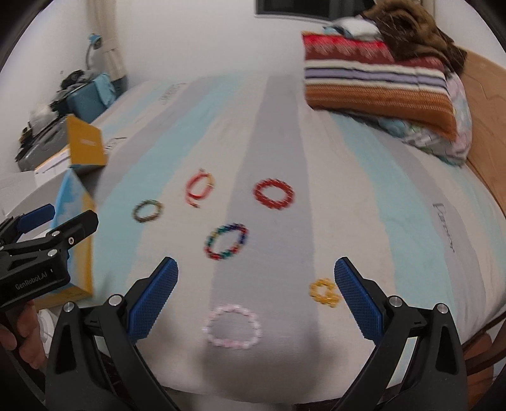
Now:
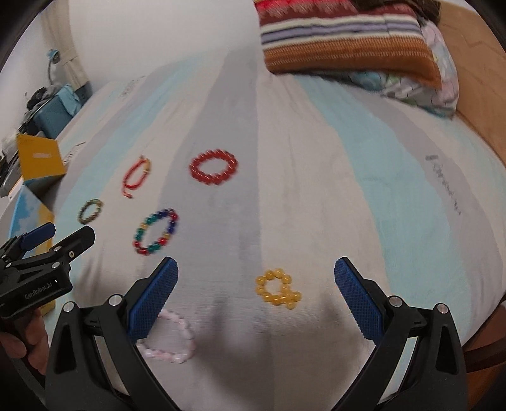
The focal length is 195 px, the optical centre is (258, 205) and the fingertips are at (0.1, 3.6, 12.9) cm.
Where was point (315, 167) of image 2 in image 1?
[351, 205]
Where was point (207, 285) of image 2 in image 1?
[272, 288]
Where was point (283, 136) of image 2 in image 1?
[327, 175]
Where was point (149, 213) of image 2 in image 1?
[219, 225]
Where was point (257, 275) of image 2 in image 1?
[310, 282]
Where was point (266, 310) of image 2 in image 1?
[316, 307]
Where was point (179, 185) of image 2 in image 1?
[245, 204]
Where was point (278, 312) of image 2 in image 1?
[325, 309]
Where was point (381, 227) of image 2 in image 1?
[395, 256]
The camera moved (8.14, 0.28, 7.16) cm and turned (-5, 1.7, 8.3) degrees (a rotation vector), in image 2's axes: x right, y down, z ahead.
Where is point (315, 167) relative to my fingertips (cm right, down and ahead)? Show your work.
Same point in image 1: (351, 205)
Lens distortion: too large to triangulate
Depth: about 27.4 cm
Right of the camera: about 8.3 cm
Down from the camera: about -5.7 cm
From the fingertips = (right, down, depth) - fingertips = (8.3, -5.7, 27.4) - (0.1, 3.6, 12.9) = (8.2, -9.3, 14.5) cm
Between the fingers? no
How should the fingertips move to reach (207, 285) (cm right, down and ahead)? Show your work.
Same point in image 1: (272, 288)
Lens distortion: too large to triangulate
Depth: about 18.7 cm
Right of the camera: about -5.3 cm
Down from the camera: about 8.4 cm
From the fingertips = (right, down, depth) - fingertips = (-5.3, 8.4, 18.7) - (0.1, 3.6, 12.9) = (-5.4, 4.8, 5.8) cm
Between the fingers? no
